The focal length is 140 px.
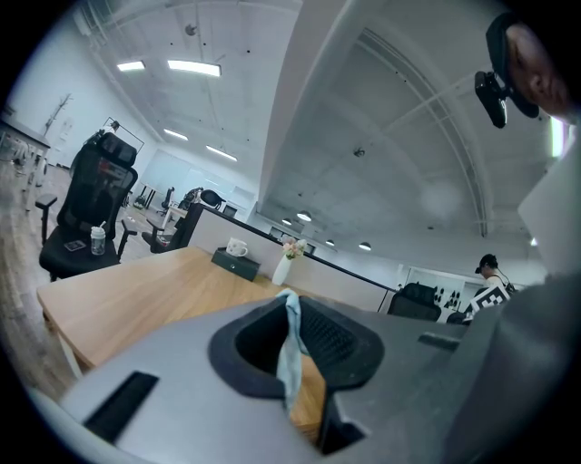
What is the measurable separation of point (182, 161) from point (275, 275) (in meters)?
5.93

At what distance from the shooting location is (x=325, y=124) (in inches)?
94.44

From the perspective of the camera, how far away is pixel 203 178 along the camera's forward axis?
439.1cm

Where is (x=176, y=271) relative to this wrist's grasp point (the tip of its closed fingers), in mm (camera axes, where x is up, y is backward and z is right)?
(-93, -274, -408)

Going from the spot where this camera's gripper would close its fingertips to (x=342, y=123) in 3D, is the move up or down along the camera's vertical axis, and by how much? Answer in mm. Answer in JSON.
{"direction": "up", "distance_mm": 2152}

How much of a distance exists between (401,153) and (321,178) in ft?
7.74

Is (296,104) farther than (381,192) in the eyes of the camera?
No

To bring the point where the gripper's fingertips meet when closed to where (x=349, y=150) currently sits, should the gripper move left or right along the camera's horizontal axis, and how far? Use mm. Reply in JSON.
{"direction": "right", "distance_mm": 1323}

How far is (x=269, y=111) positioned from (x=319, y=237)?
20.649 feet

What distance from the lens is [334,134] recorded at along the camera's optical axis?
99.97 inches

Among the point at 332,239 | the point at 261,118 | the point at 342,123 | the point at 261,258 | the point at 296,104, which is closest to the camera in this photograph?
the point at 261,258

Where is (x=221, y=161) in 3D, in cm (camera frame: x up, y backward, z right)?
(263.6, -466.1, -269.0)

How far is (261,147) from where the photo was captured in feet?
12.91

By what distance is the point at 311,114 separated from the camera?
90.01 inches

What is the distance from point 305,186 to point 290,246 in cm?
451.3

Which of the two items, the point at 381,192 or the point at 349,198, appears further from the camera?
the point at 349,198

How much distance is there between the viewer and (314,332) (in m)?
0.08

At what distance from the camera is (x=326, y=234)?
7.35 meters

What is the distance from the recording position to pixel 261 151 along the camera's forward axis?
4.14 m

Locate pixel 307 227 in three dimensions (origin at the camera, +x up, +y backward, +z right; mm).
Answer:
(136, -7353, 860)

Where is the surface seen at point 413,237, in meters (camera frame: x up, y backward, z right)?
(-0.307, -4.006, 4.437)

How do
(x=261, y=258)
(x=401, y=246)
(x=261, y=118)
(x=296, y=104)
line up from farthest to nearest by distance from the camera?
(x=401, y=246)
(x=261, y=118)
(x=296, y=104)
(x=261, y=258)

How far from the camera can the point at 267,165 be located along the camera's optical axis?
7.719ft

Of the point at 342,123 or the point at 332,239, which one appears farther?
the point at 332,239

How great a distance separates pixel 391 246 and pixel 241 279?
6182 millimetres

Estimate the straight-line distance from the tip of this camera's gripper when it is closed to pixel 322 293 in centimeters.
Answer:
100.7

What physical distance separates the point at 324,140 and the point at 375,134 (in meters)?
1.14
